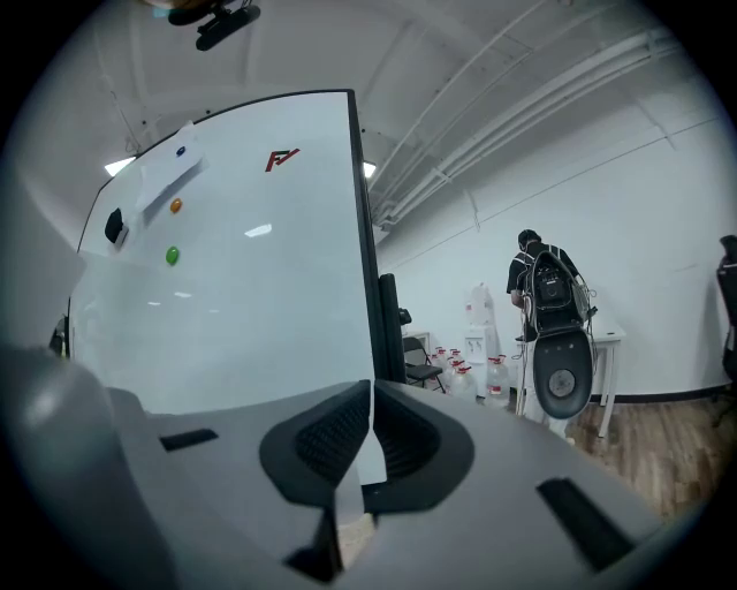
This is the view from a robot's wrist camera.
The picture puts the spot at pixel 423,191 at a depth of 2.32 m.
In camera coordinates, the spot at pixel 357,249 has a depth of 0.25 m.
Measured from the camera, the spot at pixel 470,307 is 2.05 m away.
